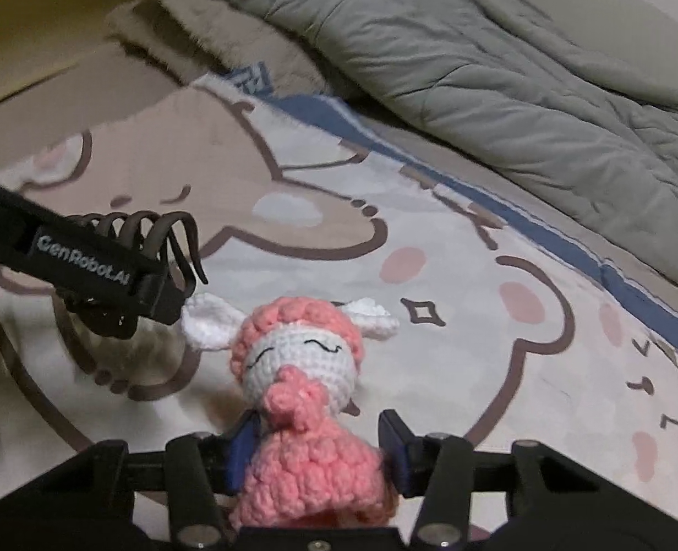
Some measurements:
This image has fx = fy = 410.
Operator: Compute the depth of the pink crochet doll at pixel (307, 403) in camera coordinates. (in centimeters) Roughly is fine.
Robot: The depth is 11 centimeters.
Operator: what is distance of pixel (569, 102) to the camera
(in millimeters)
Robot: The camera is 536 millimeters from pixel (569, 102).
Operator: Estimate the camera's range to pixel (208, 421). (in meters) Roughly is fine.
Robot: 0.21 meters from the camera.
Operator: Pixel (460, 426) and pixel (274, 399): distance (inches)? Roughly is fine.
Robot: Close to 7 inches.
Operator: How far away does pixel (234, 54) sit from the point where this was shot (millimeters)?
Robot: It's about 535 millimeters away.
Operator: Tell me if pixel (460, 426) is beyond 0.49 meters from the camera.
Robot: no
